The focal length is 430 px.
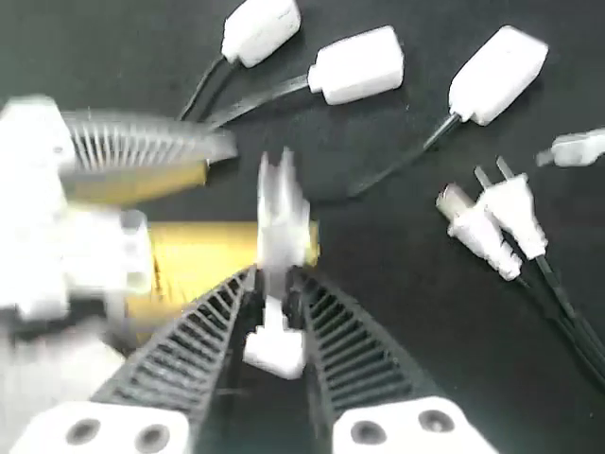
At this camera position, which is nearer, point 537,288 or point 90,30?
point 537,288

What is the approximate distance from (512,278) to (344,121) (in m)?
0.129

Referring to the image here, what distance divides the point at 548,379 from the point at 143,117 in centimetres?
28.5

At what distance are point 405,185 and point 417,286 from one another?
0.057 m

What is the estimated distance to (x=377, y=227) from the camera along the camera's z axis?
23.4 cm

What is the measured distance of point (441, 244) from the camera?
22.4cm

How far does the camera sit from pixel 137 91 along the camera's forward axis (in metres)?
0.303

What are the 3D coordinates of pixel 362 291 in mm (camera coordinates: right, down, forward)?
(26, 34, 224)

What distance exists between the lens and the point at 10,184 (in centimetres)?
11.1

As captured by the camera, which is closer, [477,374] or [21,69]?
[477,374]

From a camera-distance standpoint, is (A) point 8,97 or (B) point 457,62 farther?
(A) point 8,97

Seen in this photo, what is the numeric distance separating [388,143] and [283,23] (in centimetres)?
9.6

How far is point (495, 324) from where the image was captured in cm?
20.6

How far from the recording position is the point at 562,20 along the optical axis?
250 mm

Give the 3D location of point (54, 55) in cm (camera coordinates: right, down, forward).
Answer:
(-20.0, -13.3, 33.1)

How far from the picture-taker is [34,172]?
0.118 m

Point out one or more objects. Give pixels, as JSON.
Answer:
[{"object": "white plug", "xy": [281, 222]}]

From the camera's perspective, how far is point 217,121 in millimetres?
279
